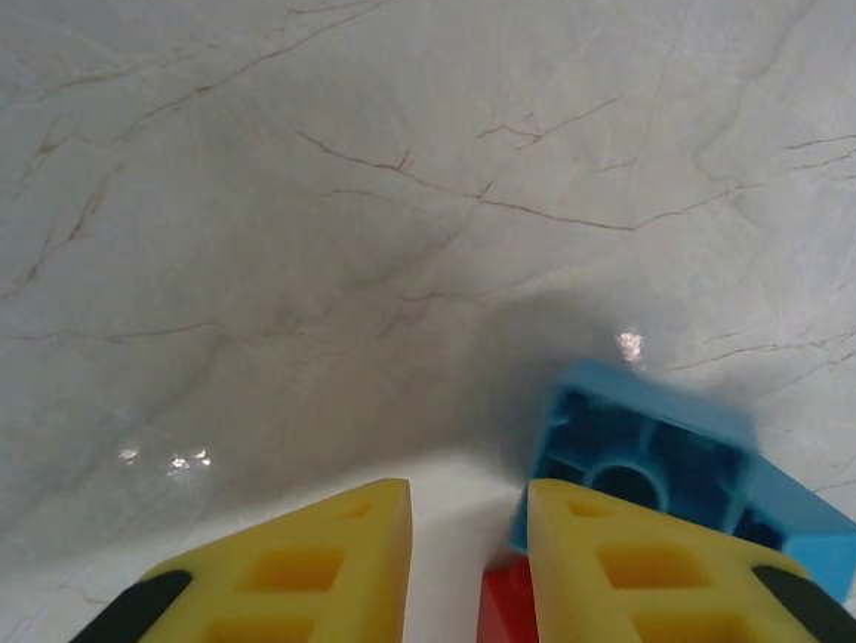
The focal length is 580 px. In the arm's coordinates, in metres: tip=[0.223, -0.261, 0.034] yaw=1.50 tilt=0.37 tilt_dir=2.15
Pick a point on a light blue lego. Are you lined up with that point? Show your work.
Light blue lego: at (674, 465)
Going straight down, the gripper lands at: (441, 455)
Error right in the picture: about 0.041 m
Error up in the picture: about -0.002 m
Picture right, in the arm's axes = (cos(yaw), sin(yaw)) = (cos(1.50), sin(1.50)) = (0.071, 0.997)
Picture up, in the arm's axes = (-sin(yaw), cos(yaw)) = (-0.997, 0.071)
Move = error right * picture right + error up * picture up = 0.041 * (0.071, 0.997) + (-0.002) * (-0.997, 0.071) = (0.005, 0.041) m
Target = tip + move = (0.223, -0.261) + (0.005, 0.041) = (0.228, -0.220) m
Distance to move = sqrt(0.005^2 + 0.041^2) = 0.041 m
Lined up (within 0.02 m)? 0.041 >= 0.02, so no
